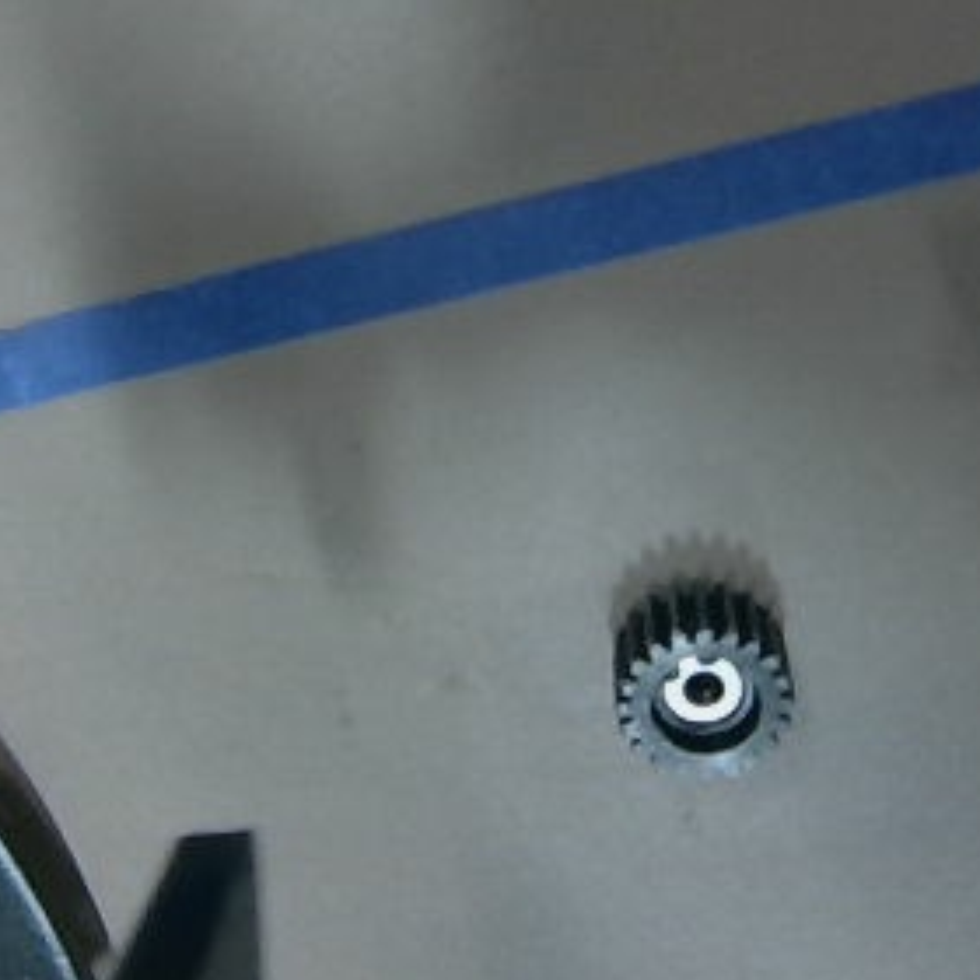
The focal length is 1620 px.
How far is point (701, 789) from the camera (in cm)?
20.6
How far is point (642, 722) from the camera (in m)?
0.20
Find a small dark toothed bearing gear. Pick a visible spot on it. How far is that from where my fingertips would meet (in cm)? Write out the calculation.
Where the fingertips would meet: pixel (663, 886), depth ≈ 16.0 cm
Small dark toothed bearing gear: pixel (705, 680), depth ≈ 19.6 cm
Ahead = object depth - fingertip depth = 19.6 - 16.0 = 3.6 cm
Right of the fingertips ≈ 0.8 cm
Down from the fingertips ≈ -1.2 cm
Distance = sqrt(ahead^2 + right^2 + down^2) = sqrt(3.6^2 + 0.8^2 + (-1.2)^2) = 3.9 cm
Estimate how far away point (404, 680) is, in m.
0.20
